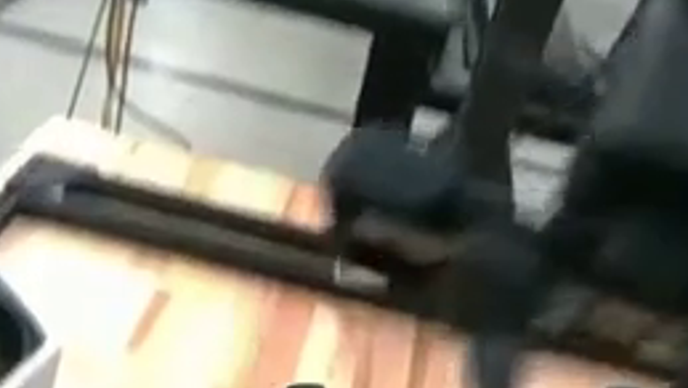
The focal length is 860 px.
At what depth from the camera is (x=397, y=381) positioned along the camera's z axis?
676mm

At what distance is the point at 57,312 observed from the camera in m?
0.664

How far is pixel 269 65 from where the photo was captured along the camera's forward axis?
3199 millimetres

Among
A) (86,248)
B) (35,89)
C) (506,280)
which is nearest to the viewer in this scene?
(506,280)

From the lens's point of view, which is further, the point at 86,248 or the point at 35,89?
the point at 35,89

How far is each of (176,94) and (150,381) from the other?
230.5 centimetres

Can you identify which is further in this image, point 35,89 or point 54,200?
point 35,89

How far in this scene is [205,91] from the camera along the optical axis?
2.916 meters

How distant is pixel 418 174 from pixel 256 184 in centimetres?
63.3

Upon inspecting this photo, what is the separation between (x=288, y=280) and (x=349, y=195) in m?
0.517

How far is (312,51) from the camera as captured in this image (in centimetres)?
337.6

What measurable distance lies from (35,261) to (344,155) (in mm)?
527

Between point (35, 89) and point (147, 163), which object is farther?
point (35, 89)

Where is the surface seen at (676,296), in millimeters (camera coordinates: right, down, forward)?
(94, 29, 237)

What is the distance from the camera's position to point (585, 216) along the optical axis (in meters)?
0.244

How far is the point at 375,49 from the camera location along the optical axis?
1072 mm

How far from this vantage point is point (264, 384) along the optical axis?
2.110 feet

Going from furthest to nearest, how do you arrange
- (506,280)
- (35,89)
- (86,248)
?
(35,89) → (86,248) → (506,280)

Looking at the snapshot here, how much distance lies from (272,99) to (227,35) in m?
0.514

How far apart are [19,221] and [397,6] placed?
0.507m

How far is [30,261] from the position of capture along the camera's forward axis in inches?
27.86

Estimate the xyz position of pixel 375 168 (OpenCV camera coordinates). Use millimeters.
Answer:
(9, -7, 247)

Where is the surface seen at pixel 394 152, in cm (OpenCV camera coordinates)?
(1.5, -1.2, 25.1)
